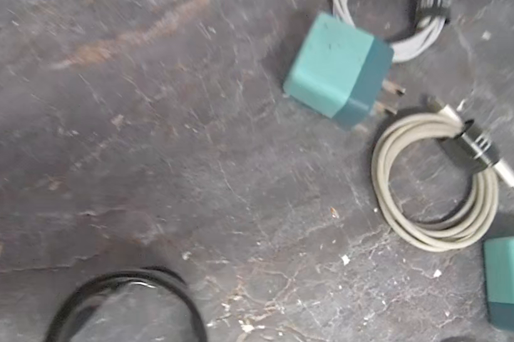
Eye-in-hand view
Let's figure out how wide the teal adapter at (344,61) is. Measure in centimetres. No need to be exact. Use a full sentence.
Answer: The real width of the teal adapter at (344,61) is roughly 5cm.
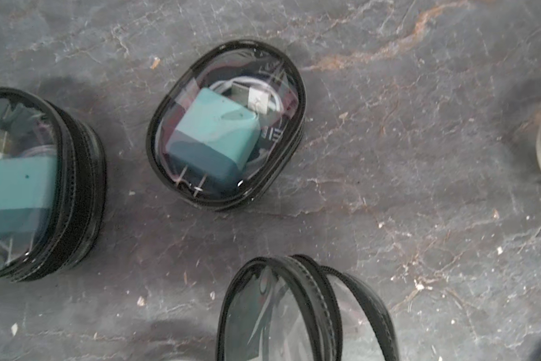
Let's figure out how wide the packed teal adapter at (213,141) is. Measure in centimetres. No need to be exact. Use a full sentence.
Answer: The real width of the packed teal adapter at (213,141) is roughly 5cm.
